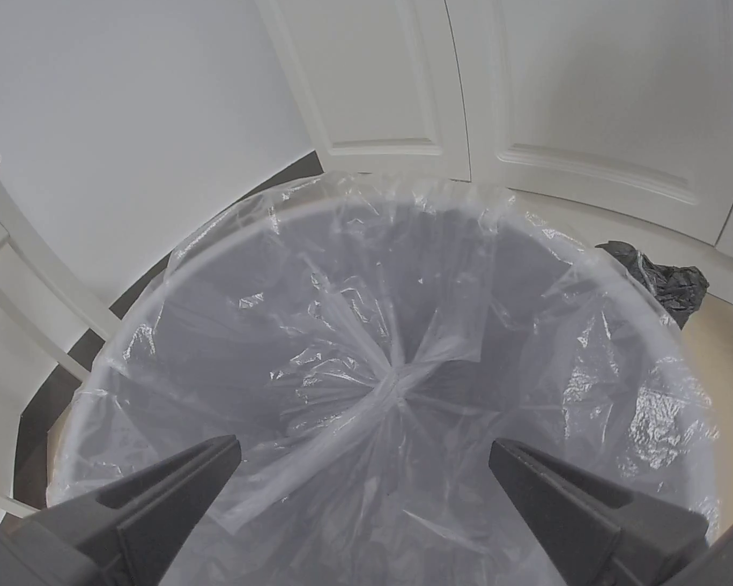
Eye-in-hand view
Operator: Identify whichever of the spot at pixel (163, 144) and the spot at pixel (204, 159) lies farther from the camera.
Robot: the spot at pixel (204, 159)
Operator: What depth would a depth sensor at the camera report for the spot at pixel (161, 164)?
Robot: approximately 0.548 metres
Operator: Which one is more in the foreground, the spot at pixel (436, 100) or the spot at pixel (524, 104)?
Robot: the spot at pixel (524, 104)
